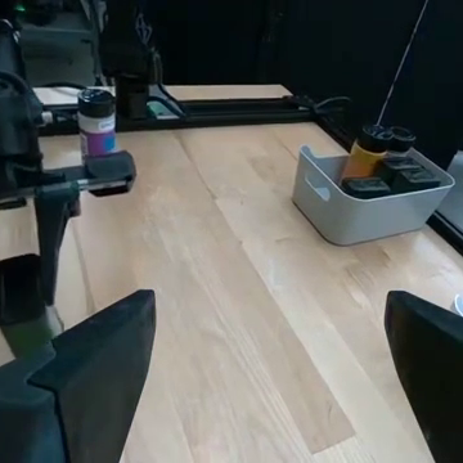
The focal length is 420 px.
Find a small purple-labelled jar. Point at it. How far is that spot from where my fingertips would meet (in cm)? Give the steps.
Where the fingertips would meet: at (272, 304), depth ≈ 10.9 cm
Small purple-labelled jar: at (95, 100), depth ≈ 53.5 cm
Ahead = object depth − fingertip depth = 53.5 − 10.9 = 42.6 cm
Right of the fingertips ≈ -18.6 cm
Down from the fingertips ≈ -19.0 cm
Total distance = √(ahead² + right² + down²) = √(42.6² + (-18.6)² + (-19.0)²) = 50.2 cm
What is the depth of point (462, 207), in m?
2.367
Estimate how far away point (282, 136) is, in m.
0.780
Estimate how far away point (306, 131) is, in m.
0.811
